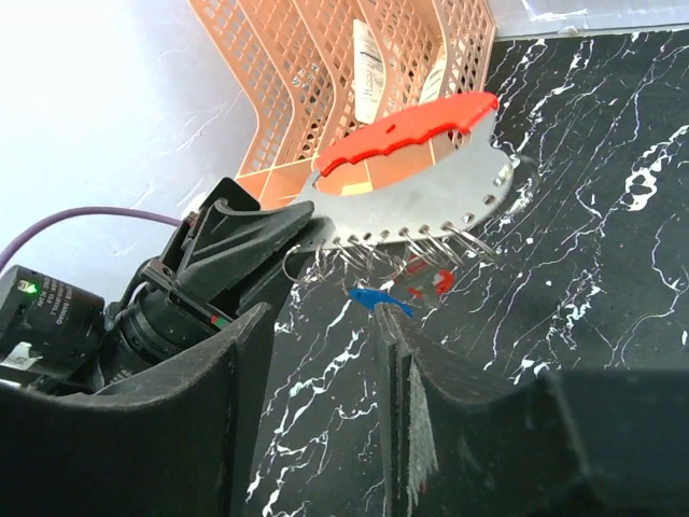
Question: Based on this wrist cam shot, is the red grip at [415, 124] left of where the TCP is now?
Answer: No.

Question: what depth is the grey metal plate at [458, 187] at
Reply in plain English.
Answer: By my estimate, the grey metal plate at [458, 187] is 16.3 centimetres from the camera.

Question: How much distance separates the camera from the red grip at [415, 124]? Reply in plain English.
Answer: By my estimate, the red grip at [415, 124] is 20.7 centimetres from the camera.

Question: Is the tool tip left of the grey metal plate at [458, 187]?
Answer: Yes.

